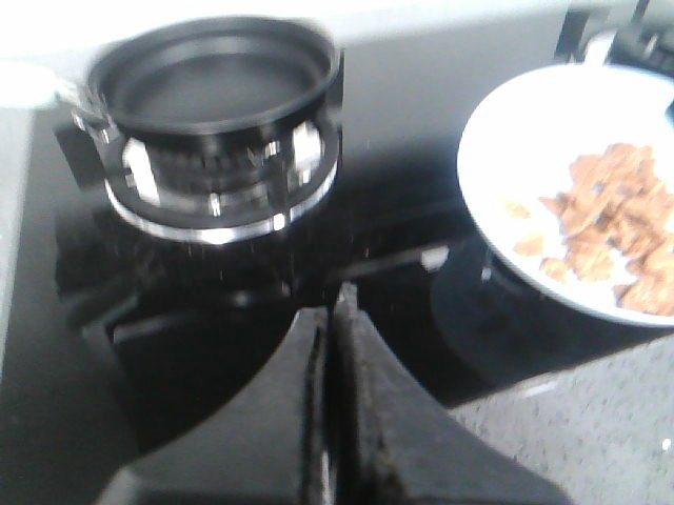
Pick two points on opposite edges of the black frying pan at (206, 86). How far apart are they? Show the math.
Real size: about 15.4 cm
Opposite edges: (99, 110), (338, 59)
Apparent size = sqrt((338 - 99)^2 + (110 - 59)^2) = 244 px
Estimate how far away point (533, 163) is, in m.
0.33
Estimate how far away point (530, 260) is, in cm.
28.8
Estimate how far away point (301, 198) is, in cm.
36.5
